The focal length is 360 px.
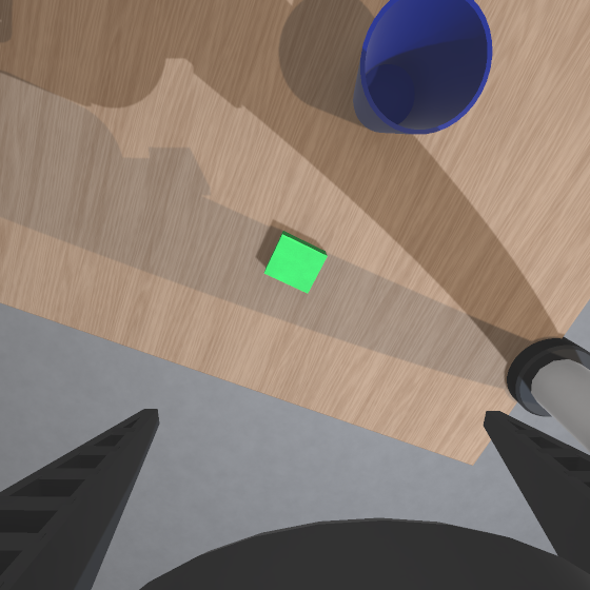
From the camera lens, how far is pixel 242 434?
4.276ft

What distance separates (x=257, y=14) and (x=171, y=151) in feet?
0.45

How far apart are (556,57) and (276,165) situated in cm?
26.0

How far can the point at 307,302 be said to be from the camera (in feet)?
1.25

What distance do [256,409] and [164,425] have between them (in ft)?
1.11

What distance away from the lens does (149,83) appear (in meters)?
0.32

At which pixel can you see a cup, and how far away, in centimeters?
(421, 65), 28.8 centimeters

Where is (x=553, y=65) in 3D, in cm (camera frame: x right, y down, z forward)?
(22.6, -20.0, 31.3)

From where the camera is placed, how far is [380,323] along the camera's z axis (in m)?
0.39

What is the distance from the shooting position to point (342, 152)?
33.4 cm

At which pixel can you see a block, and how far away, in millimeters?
(295,262), 342 millimeters

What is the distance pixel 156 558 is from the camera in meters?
1.50

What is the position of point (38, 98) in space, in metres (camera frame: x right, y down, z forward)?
(-0.228, -0.175, 0.319)

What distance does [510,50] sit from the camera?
1.014 feet

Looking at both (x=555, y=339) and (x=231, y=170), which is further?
(x=555, y=339)

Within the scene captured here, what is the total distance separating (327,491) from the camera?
1388 millimetres

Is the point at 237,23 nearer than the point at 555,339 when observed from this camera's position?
Yes

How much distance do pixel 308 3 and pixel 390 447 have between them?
1347 mm
